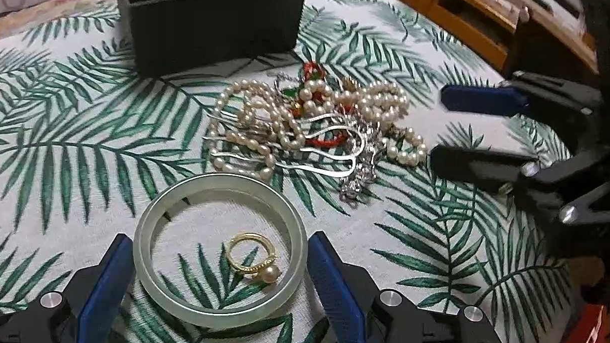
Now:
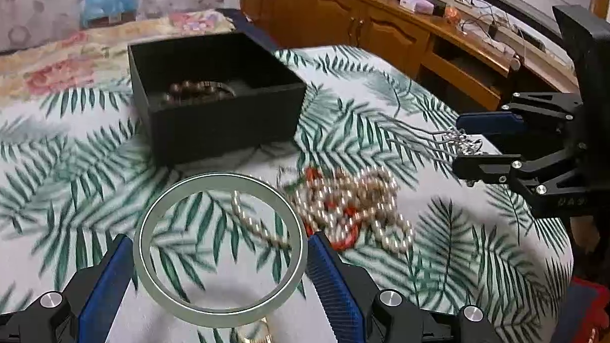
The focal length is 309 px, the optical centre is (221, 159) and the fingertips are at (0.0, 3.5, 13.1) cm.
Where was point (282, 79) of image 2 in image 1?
out of view
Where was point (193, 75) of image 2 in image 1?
out of view
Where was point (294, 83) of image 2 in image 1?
out of view
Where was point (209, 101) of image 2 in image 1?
out of view
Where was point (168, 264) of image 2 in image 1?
[145, 175]
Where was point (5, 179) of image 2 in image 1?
out of view
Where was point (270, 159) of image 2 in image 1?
[268, 69]
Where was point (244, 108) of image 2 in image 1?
[236, 7]
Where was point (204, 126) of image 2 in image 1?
[191, 26]
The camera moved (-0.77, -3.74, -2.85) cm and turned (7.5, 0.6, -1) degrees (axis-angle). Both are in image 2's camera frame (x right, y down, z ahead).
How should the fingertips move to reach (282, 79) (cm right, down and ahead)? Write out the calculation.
Match in image 1: out of view, so can't triangulate
Depth ~ 26.9 cm
Right of the camera ~ 5.5 cm
Down from the camera ~ -7.2 cm
From the fingertips = (right, down, depth) - fingertips = (5.5, -7.2, 26.9) - (0.0, 3.5, 13.1) = (5.5, -10.7, 13.8) cm
If I closed now, would that point be between the fingertips? no
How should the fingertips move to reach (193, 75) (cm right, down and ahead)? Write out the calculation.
Match in image 1: out of view, so can't triangulate
Depth ~ 32.9 cm
Right of the camera ~ -3.0 cm
Down from the camera ~ -9.2 cm
From the fingertips = (right, down, depth) - fingertips = (-3.0, -9.2, 32.9) - (0.0, 3.5, 13.1) = (-3.0, -12.7, 19.8) cm
If I closed now, would that point be between the fingertips? no
